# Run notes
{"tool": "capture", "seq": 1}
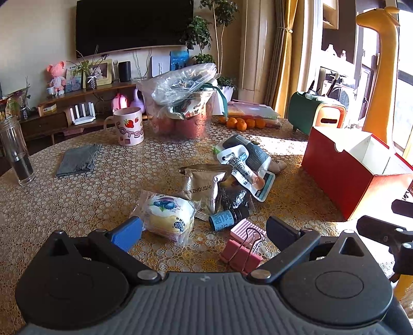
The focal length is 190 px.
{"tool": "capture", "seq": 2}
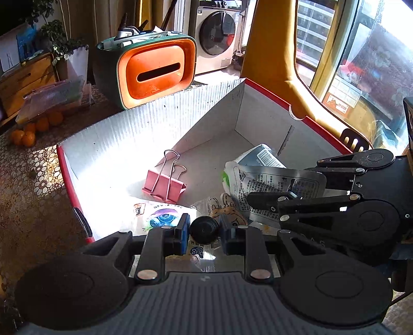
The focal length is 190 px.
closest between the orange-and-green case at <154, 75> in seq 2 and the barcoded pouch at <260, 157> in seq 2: the barcoded pouch
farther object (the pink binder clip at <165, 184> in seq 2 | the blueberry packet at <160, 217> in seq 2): the pink binder clip
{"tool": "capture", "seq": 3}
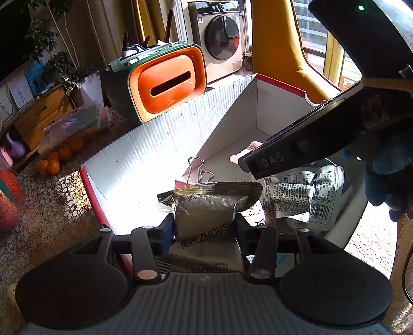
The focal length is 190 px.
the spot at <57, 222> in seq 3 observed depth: 0.256 meters
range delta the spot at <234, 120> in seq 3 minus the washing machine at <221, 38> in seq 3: -1.235 meters
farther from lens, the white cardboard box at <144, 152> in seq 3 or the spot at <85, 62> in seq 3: the spot at <85, 62> in seq 3
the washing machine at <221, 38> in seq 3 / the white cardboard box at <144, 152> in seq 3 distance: 1.825 meters
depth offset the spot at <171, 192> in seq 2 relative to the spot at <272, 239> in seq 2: 0.148 meters
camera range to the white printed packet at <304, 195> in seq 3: 0.178 meters
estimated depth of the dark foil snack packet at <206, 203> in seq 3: 0.138 meters
